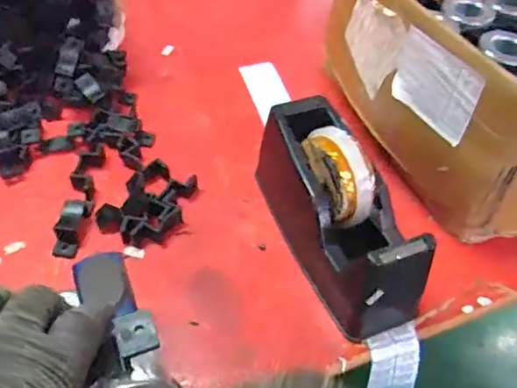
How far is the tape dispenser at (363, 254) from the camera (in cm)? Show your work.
Edges: (273, 106), (412, 320)
Actual size ~ 22.1 cm
Apparent size = sqrt((412 - 273)**2 + (320 - 106)**2) = 255 px
Focal length ~ 520 px
Depth = focal length * actual size / apparent size = 520 * 22.1 / 255 = 45.1 cm
